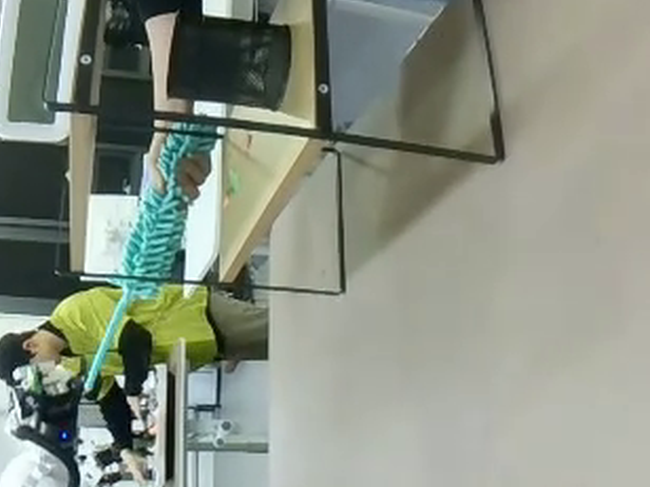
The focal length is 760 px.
Which of the spot at x=416, y=346 or the shelf at x=313, y=62 is the shorter distance from the camera?

It looks like the shelf at x=313, y=62 is nearer.

Work out whether the spot at x=241, y=203 or the spot at x=583, y=133 is the more distant one.

The spot at x=241, y=203 is the farther one.

Report the point-to-point distance between the spot at x=505, y=129 and the shelf at x=313, y=62. Report lengths in mm.

My estimate is 165 mm.

